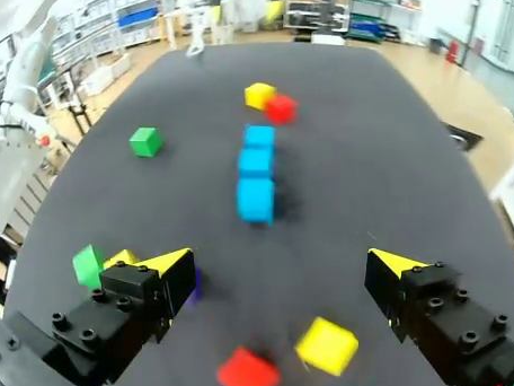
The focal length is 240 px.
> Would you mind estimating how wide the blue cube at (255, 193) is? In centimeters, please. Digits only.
3.4
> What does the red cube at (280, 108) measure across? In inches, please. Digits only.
1.8
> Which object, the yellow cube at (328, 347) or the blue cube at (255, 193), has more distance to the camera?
blue cube
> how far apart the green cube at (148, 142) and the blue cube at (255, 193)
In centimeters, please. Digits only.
18.0
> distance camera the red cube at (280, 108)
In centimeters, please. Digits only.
33.1
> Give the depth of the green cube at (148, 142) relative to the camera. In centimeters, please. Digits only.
28.1
